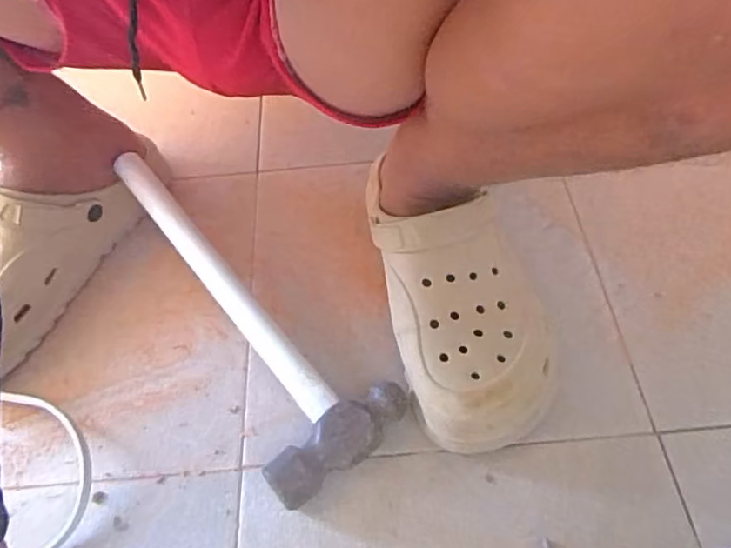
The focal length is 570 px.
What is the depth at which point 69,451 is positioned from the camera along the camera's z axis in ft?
1.362

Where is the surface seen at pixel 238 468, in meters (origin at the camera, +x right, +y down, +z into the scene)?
(-0.089, 0.136, 0.400)

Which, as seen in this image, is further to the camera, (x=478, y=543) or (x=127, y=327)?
(x=127, y=327)

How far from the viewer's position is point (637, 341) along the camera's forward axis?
17.22 inches

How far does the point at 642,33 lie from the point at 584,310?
13.42 inches

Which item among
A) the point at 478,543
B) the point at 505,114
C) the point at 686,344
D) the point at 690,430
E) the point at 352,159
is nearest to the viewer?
the point at 505,114

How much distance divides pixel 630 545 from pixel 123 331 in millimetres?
403

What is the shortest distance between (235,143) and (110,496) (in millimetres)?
360

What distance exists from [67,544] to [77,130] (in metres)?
0.330

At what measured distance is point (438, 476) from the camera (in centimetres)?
39.1

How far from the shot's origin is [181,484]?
1.293ft

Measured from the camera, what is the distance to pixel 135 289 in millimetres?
500

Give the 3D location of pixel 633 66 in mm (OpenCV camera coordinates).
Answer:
(75, -58, 159)

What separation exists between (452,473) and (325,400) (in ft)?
0.331

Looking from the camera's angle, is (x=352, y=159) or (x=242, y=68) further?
(x=352, y=159)

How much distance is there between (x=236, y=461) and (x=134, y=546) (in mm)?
81

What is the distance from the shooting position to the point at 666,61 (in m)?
0.152

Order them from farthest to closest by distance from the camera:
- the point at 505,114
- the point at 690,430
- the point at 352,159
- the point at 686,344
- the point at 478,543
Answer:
the point at 352,159 > the point at 686,344 > the point at 690,430 > the point at 478,543 > the point at 505,114

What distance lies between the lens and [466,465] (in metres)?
0.392

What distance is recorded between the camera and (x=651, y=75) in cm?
16.1

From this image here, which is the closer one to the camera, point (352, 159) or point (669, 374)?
point (669, 374)

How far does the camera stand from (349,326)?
0.467m

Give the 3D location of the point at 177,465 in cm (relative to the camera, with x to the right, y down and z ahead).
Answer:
(-13.2, 13.5, 40.2)
